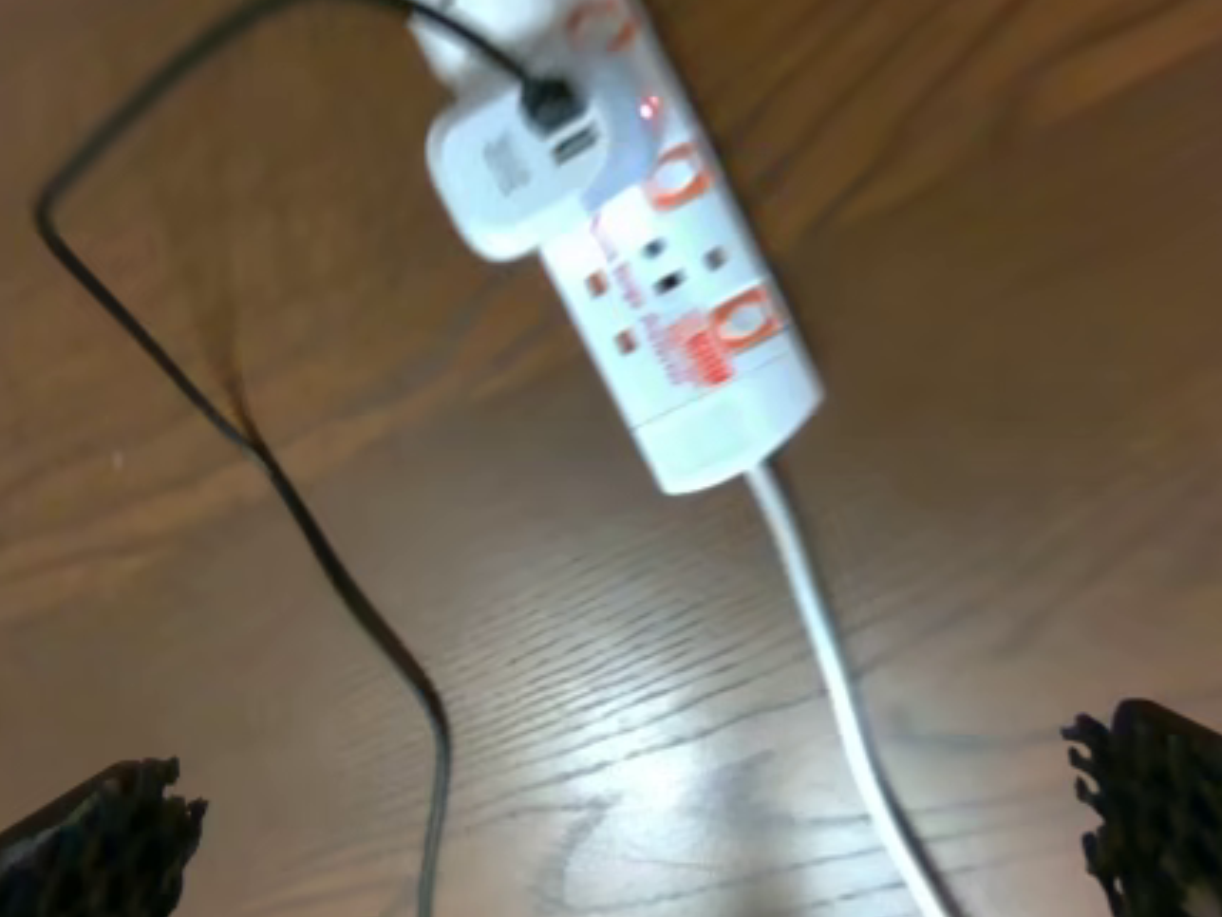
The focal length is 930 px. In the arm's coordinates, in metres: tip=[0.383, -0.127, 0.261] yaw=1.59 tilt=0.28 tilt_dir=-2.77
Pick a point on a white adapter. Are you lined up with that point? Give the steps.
White adapter: pixel (611, 200)
Going straight down, the gripper lands at: (668, 455)
Offset right in the image ≈ -0.019 m
Offset up in the image ≈ 0.087 m
Image right, in the arm's axes = (cos(yaw), sin(yaw)) = (cos(1.59), sin(1.59)) = (-0.019, 1.000)
Image up, in the arm's axes = (-sin(yaw), cos(yaw)) = (-1.000, -0.019)
Move = offset right · image right + offset up · image up = -0.019 · (-0.019, 1.000) + 0.087 · (-1.000, -0.019) = (-0.087, -0.021) m
Goal = tip + move = (0.383, -0.127) + (-0.087, -0.021) = (0.296, -0.148) m
Length of the move = √((-0.087)² + (-0.021)²) = 0.089 m
Lined up (within 0.02 m)? 0.089 ≥ 0.02, so no
